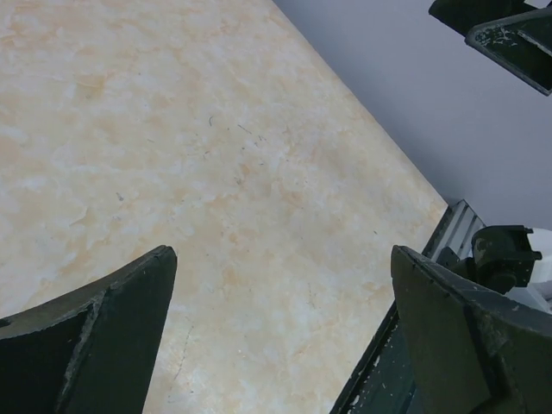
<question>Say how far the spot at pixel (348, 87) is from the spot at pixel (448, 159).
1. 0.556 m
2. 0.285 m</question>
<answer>2.</answer>
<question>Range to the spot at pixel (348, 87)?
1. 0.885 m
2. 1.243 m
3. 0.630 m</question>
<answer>1.</answer>
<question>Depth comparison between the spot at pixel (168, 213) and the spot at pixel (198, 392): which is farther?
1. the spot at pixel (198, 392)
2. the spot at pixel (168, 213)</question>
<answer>2.</answer>
